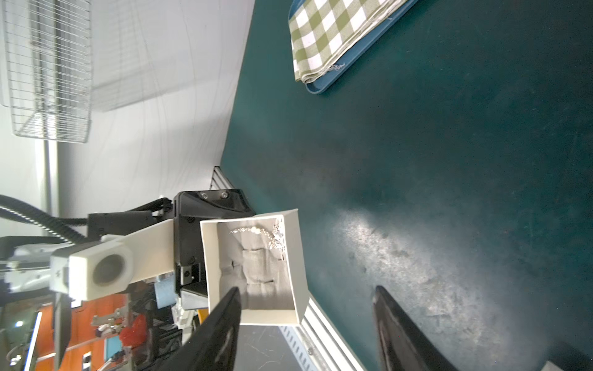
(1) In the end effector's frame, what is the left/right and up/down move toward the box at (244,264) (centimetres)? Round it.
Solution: left 5cm, then down 5cm
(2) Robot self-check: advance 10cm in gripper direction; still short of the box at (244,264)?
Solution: nope
